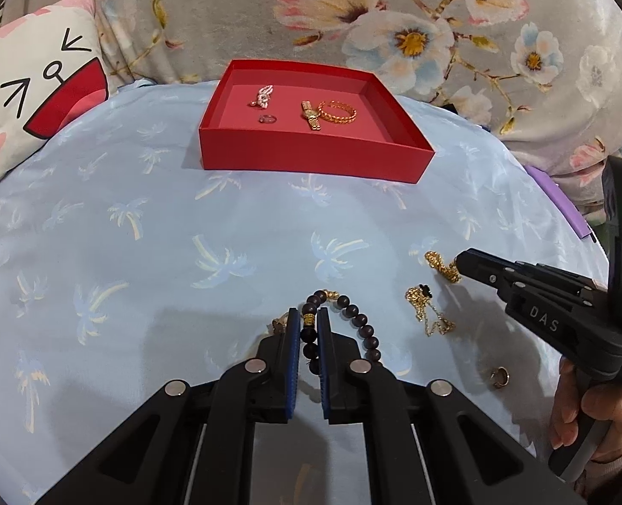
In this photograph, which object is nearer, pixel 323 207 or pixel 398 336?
pixel 398 336

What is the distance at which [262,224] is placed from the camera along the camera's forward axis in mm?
199

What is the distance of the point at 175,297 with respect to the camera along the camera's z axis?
0.477 ft

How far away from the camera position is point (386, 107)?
0.336 metres

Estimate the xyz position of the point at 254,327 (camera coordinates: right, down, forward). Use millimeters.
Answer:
(-33, 44, 145)

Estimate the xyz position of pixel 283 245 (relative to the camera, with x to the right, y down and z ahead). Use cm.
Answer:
(-2.0, -0.5, 18.8)

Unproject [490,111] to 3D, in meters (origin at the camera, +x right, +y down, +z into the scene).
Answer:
(0.432, -0.333, 0.448)

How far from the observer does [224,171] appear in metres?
0.236

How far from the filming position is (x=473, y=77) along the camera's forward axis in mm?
390

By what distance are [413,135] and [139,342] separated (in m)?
0.336

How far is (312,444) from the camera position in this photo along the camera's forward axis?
0.352ft

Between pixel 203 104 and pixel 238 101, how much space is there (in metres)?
0.055

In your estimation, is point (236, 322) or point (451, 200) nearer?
point (236, 322)

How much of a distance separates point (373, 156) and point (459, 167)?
192 millimetres

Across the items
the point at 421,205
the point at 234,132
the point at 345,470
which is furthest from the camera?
the point at 421,205

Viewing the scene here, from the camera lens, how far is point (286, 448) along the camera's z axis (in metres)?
0.104

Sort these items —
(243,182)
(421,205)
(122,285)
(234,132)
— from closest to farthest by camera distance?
1. (122,285)
2. (234,132)
3. (243,182)
4. (421,205)

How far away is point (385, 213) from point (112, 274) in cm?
23.3

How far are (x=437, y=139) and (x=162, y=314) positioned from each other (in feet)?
1.443

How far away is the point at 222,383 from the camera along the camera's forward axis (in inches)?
2.74

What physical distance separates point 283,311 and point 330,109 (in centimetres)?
31.9

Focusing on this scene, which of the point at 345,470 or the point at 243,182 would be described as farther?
the point at 243,182

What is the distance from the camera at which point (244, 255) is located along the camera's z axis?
17.7 centimetres
